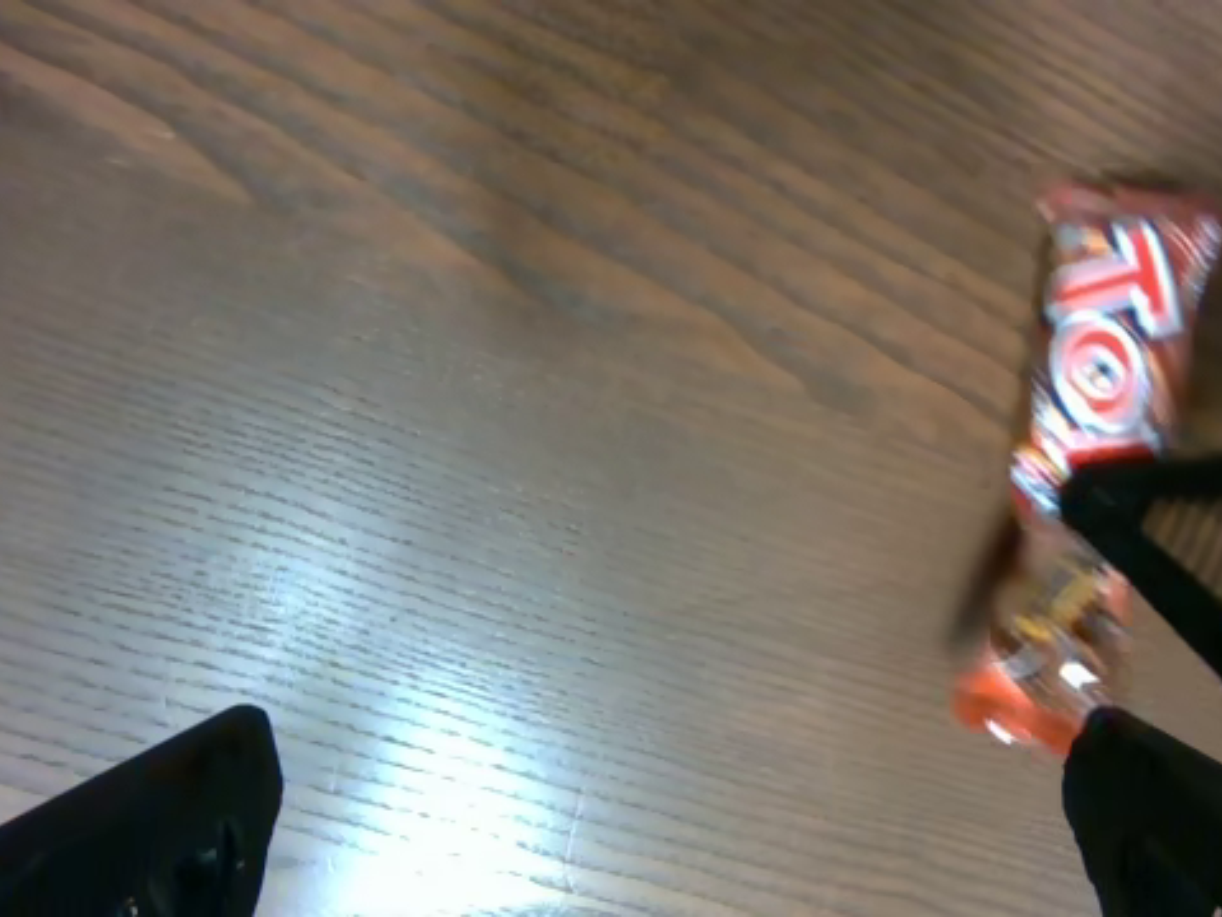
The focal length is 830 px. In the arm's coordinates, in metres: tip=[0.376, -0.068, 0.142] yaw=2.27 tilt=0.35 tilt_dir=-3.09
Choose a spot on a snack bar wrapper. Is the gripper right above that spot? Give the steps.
Snack bar wrapper: pixel (1136, 240)
Where the gripper would land: (556, 486)
Error right in the image: about 0.168 m
Error up in the image: about 0.073 m
Image right, in the arm's axes = (cos(yaw), sin(yaw)) = (cos(2.27), sin(2.27)) = (-0.644, 0.765)
Image up, in the arm's axes = (-sin(yaw), cos(yaw)) = (-0.765, -0.644)
Move = error right * image right + error up * image up = 0.168 * (-0.644, 0.765) + 0.073 * (-0.765, -0.644) = (-0.164, 0.082) m
Target = tip + move = (0.376, -0.068) + (-0.164, 0.082) = (0.212, 0.014) m
Distance to move = sqrt((-0.164)^2 + 0.082^2) = 0.183 m
Lined up (within 0.02 m)? 0.183 >= 0.02, so no
